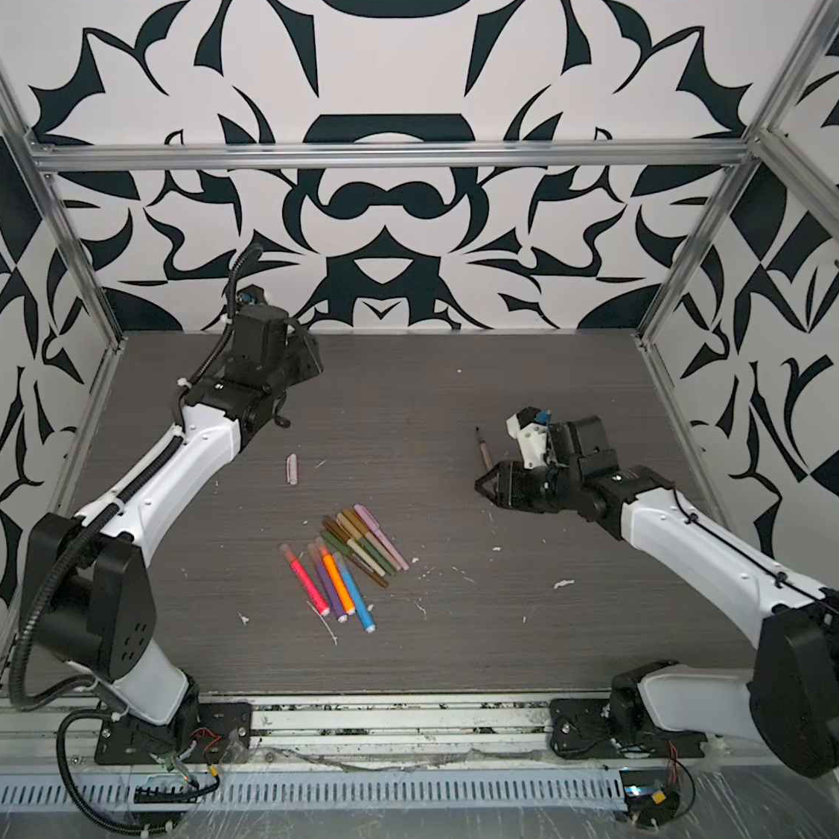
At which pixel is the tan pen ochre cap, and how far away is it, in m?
(345, 511), 0.955 m
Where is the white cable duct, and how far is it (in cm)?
(367, 788), 71.3 cm
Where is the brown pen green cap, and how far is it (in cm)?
(339, 547), 91.5 cm
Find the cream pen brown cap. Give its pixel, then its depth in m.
(328, 522), 0.943 m
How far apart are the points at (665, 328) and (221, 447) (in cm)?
105.2
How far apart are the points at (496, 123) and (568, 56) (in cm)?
13.6
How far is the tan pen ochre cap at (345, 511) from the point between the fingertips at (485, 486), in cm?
23.9
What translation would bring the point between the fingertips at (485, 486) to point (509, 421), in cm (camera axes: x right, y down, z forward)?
2.9, -10.2, -3.3
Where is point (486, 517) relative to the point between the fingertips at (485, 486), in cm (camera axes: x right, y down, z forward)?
2.2, 6.7, 8.8
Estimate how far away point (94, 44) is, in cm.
82.9
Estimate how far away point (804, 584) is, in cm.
46.3
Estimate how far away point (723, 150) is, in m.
0.951
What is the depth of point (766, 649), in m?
0.439
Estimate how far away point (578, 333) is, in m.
1.262
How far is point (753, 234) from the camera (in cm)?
98.2
